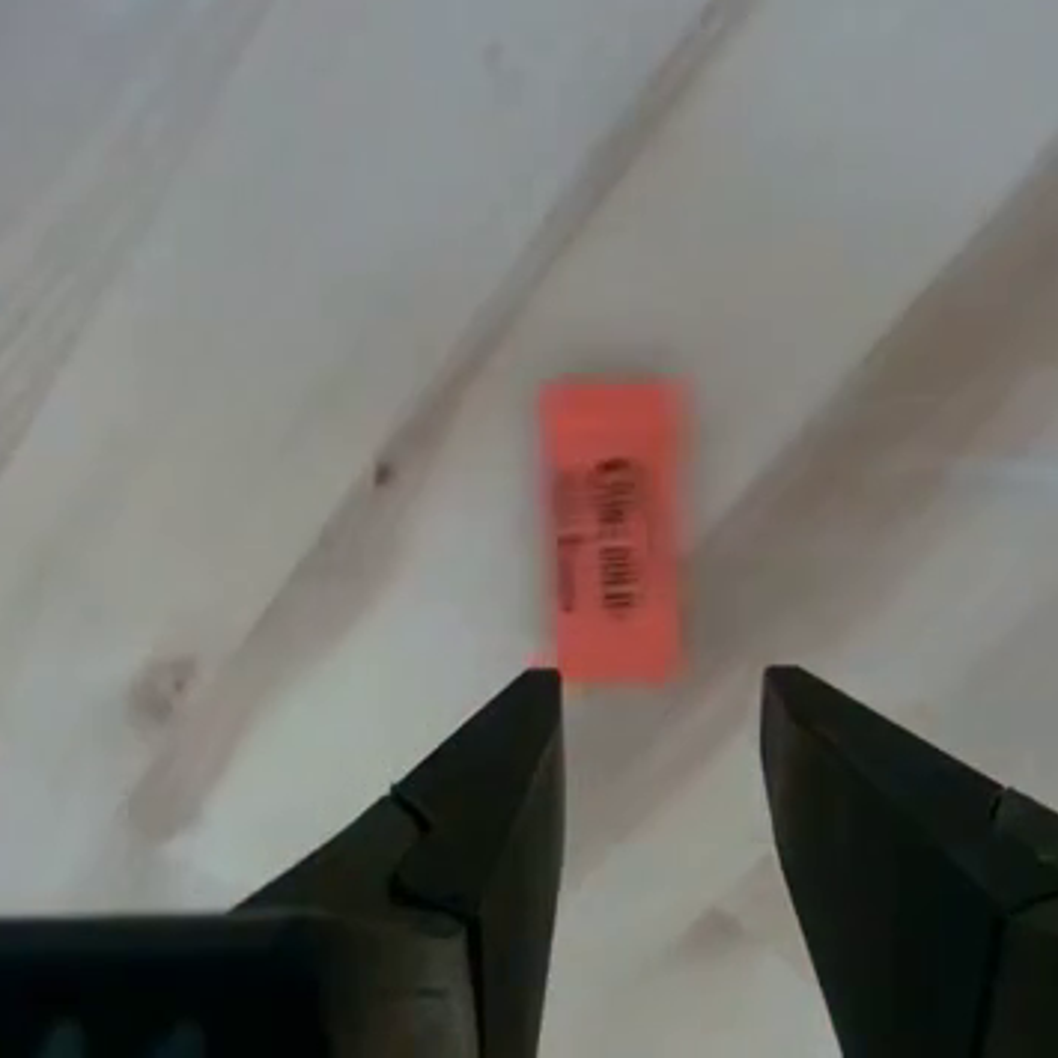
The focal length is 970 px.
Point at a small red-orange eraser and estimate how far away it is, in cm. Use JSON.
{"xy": [612, 573], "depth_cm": 14.6}
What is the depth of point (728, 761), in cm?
16.4
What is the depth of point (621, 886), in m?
0.17
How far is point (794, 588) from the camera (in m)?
0.15
